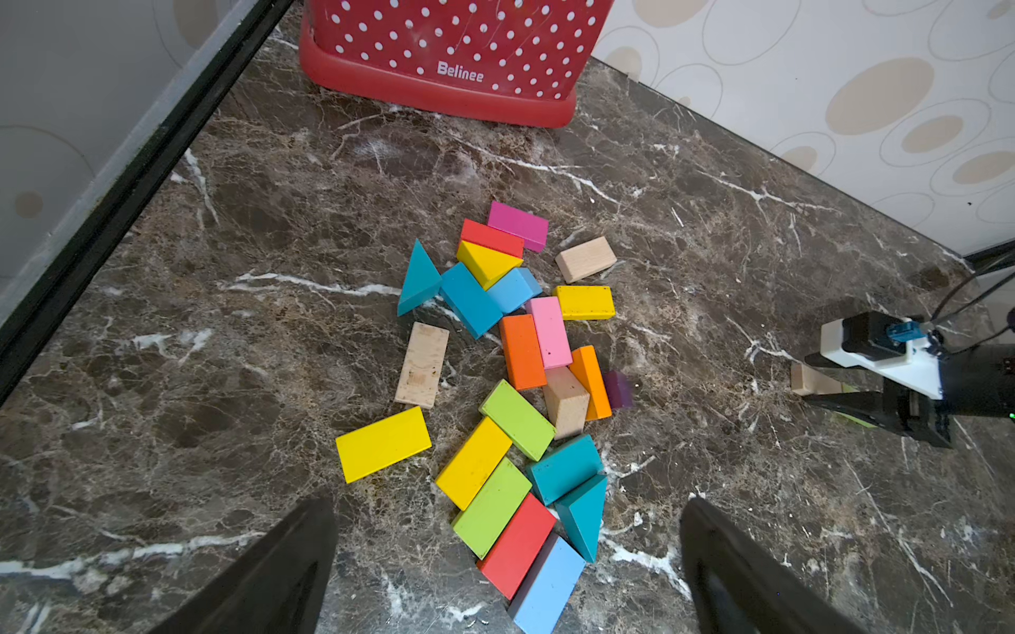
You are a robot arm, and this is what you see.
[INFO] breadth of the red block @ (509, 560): 3.0 cm.
